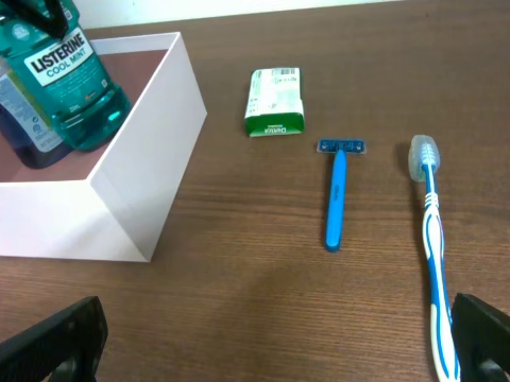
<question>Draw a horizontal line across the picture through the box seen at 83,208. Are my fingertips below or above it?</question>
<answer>In the picture, the fingertips are below the box seen at 83,208.</answer>
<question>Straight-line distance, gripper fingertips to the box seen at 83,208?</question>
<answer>Distance is 16.8 cm.</answer>
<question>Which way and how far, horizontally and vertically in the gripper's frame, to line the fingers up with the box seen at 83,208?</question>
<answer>Go 11.7 cm left and 2.8 cm down.</answer>
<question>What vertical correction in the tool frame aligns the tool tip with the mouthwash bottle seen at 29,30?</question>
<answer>You need 7.4 cm up.</answer>
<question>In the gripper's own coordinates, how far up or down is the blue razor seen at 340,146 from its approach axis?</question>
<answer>You'd move 2.3 cm down.</answer>
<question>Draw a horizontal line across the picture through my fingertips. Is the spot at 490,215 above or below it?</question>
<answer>The spot at 490,215 appears above the fingertips in the picture.</answer>
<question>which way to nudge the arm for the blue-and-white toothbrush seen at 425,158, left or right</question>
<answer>Right!</answer>
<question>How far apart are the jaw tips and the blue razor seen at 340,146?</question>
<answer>I'd put it at 23.6 cm.</answer>
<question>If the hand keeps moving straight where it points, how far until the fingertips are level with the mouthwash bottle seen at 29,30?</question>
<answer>Still 21.0 cm.</answer>
